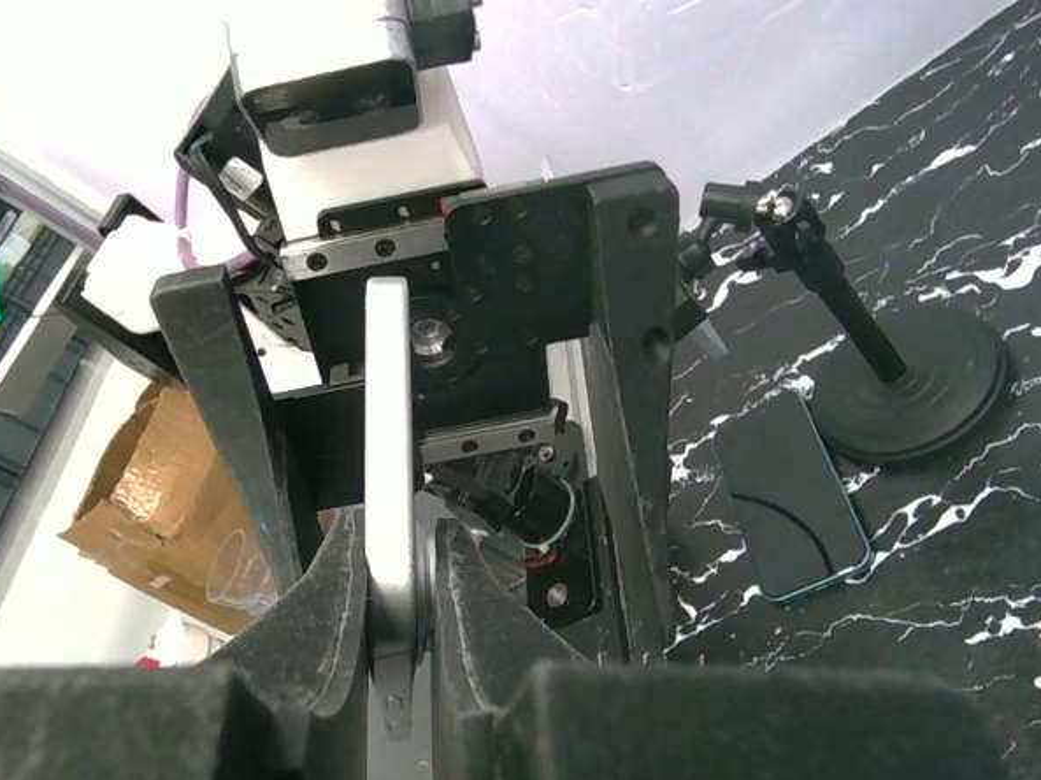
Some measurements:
Does a 1.3 inches opening suffice to grasp the phone at (804, 534) across its width? Answer in JSON.
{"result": false}
